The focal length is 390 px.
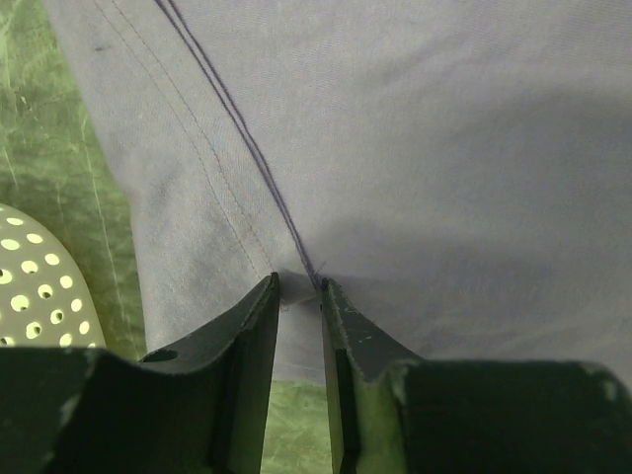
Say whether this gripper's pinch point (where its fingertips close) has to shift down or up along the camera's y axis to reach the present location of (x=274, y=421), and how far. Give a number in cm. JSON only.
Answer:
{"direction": "down", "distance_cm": 6.8}

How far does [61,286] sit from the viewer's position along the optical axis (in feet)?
0.531

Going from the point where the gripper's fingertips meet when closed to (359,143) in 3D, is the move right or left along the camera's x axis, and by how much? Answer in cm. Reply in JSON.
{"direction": "right", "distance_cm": 2.2}

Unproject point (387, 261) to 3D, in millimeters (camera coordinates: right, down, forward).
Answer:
(27, 8, 144)

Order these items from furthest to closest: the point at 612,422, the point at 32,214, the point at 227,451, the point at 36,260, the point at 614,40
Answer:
1. the point at 32,214
2. the point at 36,260
3. the point at 614,40
4. the point at 227,451
5. the point at 612,422

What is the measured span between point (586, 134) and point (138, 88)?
156mm

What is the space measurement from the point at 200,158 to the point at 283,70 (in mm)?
46

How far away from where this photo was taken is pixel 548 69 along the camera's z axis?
113mm

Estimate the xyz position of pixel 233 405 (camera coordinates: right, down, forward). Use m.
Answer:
(-0.016, 0.033, 0.075)

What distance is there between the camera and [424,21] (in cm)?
11.8

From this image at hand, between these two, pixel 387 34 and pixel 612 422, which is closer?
pixel 612 422

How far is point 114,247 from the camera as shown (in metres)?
0.177

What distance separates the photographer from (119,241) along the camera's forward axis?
0.175 m

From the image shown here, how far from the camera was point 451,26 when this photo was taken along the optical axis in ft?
0.382

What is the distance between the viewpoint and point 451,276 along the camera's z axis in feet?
0.454

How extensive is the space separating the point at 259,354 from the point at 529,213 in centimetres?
9.6

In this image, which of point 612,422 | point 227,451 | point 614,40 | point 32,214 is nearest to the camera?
point 612,422

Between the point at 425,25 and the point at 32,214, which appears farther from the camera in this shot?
the point at 32,214

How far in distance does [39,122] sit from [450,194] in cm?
17.6

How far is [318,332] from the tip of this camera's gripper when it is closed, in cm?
2.5

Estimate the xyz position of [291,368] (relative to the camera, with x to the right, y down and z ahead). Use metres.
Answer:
(-0.010, 0.057, 0.169)

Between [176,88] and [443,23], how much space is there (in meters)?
0.097

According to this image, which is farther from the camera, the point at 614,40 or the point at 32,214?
the point at 32,214

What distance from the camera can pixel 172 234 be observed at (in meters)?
0.161

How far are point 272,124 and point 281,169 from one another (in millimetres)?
16

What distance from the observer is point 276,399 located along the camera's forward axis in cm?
17.8

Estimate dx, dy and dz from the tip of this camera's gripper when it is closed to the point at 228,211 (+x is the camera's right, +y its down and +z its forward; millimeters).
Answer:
(-28, -29, 3)
